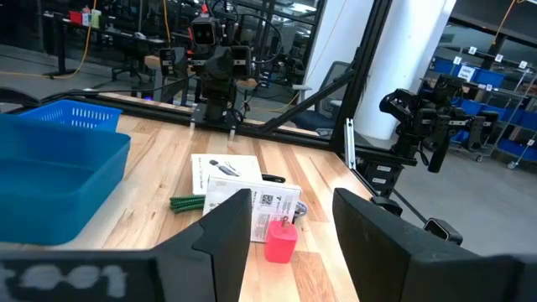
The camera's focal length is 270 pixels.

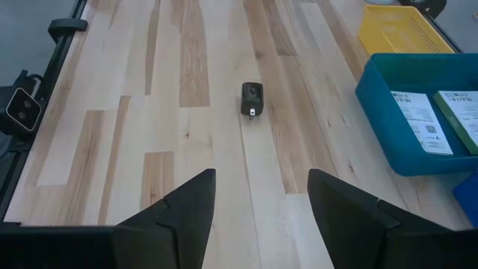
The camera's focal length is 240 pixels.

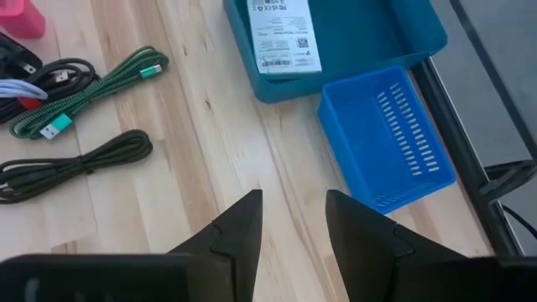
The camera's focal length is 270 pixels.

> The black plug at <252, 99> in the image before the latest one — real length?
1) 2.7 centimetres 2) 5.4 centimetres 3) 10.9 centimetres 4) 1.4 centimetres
2
